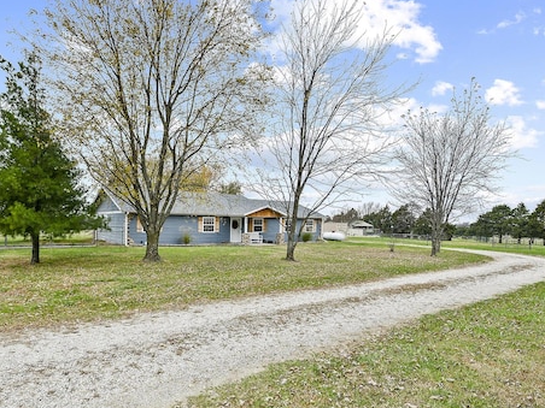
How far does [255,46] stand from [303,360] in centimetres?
1332

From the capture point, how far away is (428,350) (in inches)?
226

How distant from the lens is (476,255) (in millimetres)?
24355

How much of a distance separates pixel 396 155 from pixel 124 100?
14.1 meters

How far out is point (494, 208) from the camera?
57.4 meters

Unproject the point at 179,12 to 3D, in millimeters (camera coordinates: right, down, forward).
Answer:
(-3700, -7484, 14566)

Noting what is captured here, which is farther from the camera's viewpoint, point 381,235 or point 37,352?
point 381,235

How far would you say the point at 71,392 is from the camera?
3.77 m

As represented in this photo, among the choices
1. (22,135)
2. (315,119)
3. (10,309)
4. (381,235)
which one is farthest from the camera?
(381,235)

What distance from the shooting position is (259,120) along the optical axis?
52.9 ft

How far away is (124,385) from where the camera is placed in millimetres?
4004

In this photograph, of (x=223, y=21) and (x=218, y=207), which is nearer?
(x=223, y=21)

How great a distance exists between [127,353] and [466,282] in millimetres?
12043

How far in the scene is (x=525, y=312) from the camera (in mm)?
8679

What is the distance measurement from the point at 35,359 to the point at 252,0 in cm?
1484

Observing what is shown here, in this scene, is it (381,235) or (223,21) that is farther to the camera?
(381,235)

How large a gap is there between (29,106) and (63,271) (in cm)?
680

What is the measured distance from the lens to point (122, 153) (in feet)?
50.1

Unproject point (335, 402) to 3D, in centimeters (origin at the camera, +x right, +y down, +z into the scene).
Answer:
(67, 215, 390)

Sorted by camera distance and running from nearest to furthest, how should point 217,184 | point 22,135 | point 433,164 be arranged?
point 22,135 → point 433,164 → point 217,184

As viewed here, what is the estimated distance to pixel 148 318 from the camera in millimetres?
6866

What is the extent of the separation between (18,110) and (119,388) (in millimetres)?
14118

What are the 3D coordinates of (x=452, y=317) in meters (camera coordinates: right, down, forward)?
(3.83, 2.44, 8.03)
